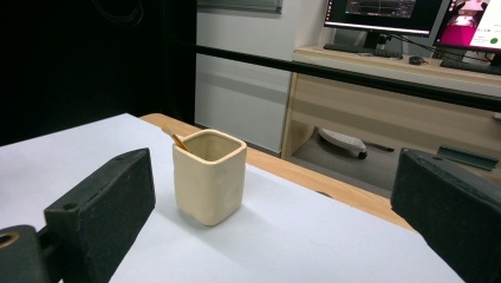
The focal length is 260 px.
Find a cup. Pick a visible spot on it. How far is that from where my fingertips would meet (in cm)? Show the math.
Where the fingertips would meet: pixel (270, 156), depth ≈ 11.2 cm
Cup: pixel (209, 175), depth ≈ 30.7 cm
Ahead = object depth - fingertip depth = 30.7 - 11.2 = 19.5 cm
Right of the fingertips ≈ -5.7 cm
Down from the fingertips ≈ 3.4 cm
Total distance = √(ahead² + right² + down²) = √(19.5² + (-5.7)² + 3.4²) = 20.6 cm
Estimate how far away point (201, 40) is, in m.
1.707
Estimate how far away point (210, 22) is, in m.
1.624
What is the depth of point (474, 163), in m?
1.161
